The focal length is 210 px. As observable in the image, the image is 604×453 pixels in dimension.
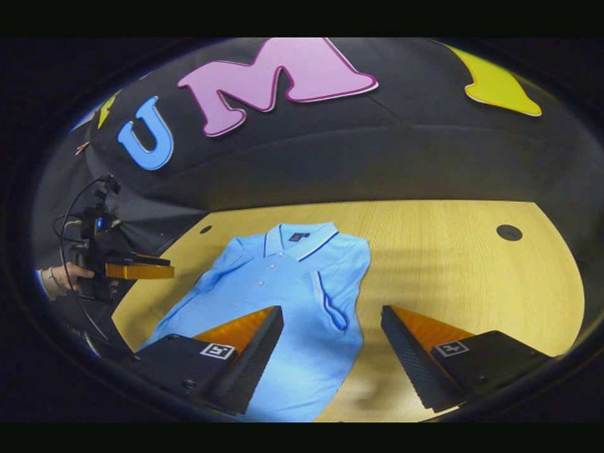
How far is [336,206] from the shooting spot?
53.7 centimetres

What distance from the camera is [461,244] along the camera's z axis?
27.2 centimetres

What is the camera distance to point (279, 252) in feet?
1.40

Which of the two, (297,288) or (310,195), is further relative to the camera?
(310,195)

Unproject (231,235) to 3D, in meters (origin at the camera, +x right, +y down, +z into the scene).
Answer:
(-0.220, 0.031, 0.597)

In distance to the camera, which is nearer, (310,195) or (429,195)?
(429,195)

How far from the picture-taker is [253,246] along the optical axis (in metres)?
0.48

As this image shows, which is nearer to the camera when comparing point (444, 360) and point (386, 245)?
point (444, 360)

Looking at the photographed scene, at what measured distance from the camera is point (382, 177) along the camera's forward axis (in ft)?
1.35

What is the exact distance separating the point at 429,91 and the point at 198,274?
68.9 cm

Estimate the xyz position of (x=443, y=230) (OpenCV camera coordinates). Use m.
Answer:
(0.273, 0.008, 0.318)

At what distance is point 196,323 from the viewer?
1.119 feet

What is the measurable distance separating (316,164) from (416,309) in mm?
383

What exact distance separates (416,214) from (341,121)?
0.895 ft

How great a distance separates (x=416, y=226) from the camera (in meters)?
0.36

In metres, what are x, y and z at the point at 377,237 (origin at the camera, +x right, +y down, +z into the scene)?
(0.148, 0.024, 0.373)

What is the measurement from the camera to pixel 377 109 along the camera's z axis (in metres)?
0.27

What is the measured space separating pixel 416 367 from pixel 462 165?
0.42 metres

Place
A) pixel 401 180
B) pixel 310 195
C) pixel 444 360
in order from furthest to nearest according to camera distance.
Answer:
1. pixel 310 195
2. pixel 401 180
3. pixel 444 360

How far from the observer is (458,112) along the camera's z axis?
20.6 cm

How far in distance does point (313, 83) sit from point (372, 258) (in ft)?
1.20

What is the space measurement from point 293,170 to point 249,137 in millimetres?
142

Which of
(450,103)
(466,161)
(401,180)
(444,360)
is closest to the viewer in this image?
(444,360)
